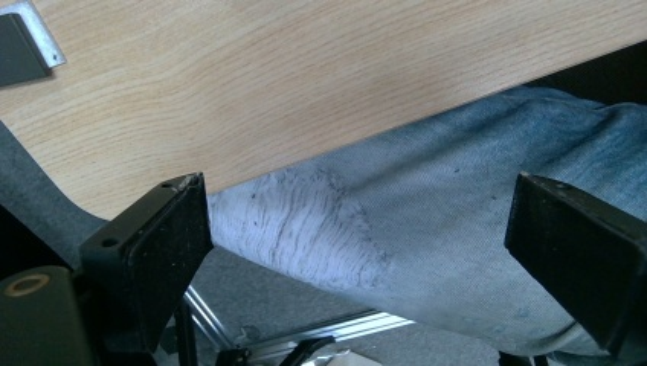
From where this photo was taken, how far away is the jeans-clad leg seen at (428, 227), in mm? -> 191 millimetres
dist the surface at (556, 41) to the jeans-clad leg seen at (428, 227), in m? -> 0.113 metres
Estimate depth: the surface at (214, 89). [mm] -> 116 millimetres
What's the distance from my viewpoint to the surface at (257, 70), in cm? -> 11.2 centimetres
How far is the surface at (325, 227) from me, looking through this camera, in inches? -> 7.6 inches
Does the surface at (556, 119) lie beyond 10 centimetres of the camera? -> Yes
